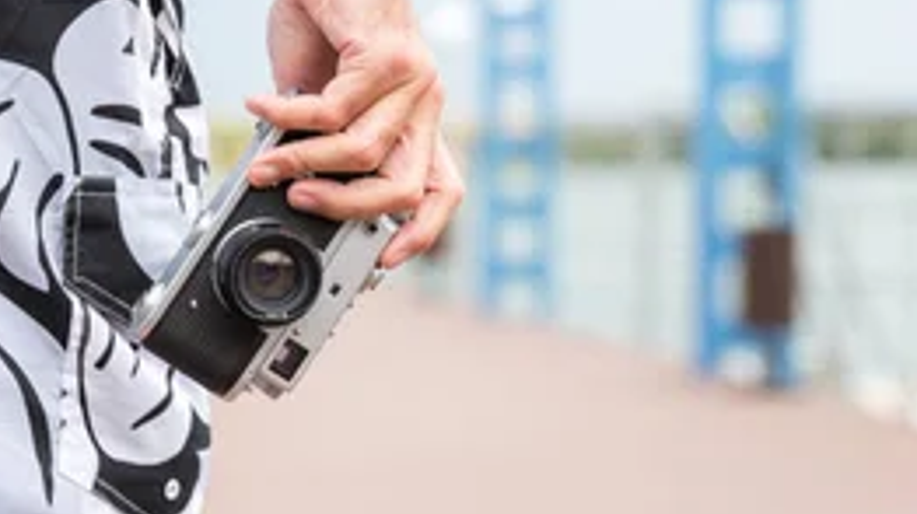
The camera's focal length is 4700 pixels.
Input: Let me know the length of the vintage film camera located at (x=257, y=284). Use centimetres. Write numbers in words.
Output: thirteen centimetres
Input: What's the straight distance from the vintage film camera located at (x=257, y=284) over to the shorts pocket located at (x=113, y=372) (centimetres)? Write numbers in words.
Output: nine centimetres
